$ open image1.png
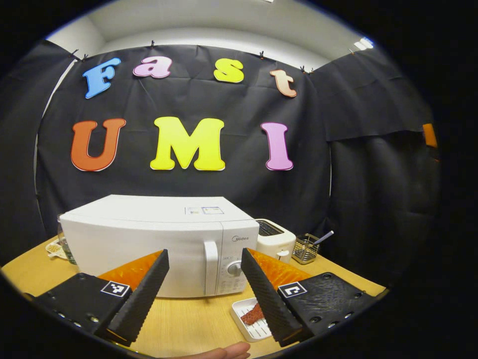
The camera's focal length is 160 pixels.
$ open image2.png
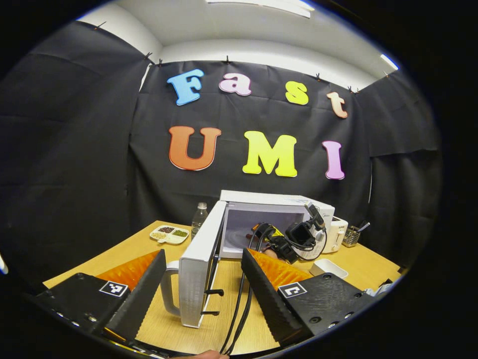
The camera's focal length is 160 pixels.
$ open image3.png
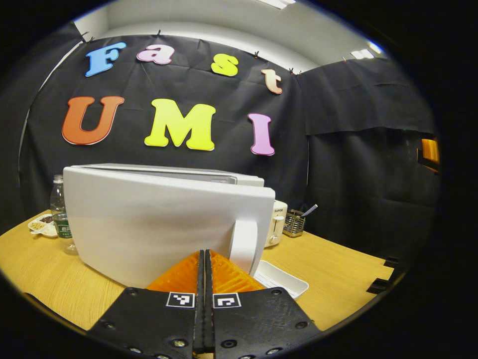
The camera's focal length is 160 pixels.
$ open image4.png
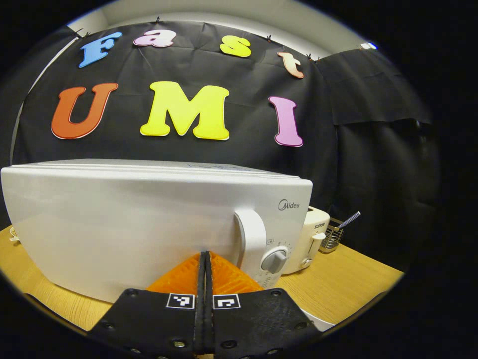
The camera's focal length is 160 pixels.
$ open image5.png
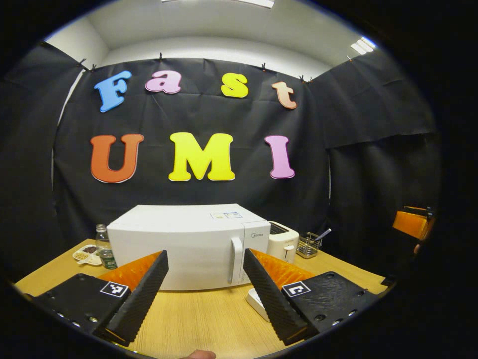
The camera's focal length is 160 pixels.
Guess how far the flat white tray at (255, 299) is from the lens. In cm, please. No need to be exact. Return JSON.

{"result_cm": 28}

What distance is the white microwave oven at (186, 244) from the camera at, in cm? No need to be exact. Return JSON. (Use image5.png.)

{"result_cm": 31}

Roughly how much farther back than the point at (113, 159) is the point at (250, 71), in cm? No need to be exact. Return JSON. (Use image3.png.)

{"result_cm": 37}

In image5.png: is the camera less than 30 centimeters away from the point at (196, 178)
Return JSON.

{"result": false}

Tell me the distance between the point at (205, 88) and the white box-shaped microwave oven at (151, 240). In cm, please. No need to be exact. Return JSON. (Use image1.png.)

{"result_cm": 85}

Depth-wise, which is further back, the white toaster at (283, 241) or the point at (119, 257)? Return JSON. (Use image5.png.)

{"result": "white toaster at (283, 241)"}

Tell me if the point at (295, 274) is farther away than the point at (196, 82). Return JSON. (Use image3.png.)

{"result": false}

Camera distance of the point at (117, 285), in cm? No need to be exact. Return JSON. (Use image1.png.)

{"result_cm": 5}

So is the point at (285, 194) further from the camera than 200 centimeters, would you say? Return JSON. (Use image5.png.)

{"result": false}

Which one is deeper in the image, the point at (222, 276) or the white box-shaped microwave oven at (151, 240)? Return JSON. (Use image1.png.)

{"result": "point at (222, 276)"}

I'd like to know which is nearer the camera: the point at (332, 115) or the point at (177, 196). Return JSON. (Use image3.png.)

{"result": "point at (177, 196)"}

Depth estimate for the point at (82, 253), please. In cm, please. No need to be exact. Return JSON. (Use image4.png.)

{"result_cm": 7}

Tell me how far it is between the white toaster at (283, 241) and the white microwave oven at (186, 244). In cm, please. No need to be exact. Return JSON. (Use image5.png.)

{"result_cm": 30}

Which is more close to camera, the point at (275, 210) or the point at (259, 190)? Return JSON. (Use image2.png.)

{"result": "point at (275, 210)"}

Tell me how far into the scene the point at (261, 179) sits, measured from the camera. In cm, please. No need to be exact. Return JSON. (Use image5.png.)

{"result_cm": 87}

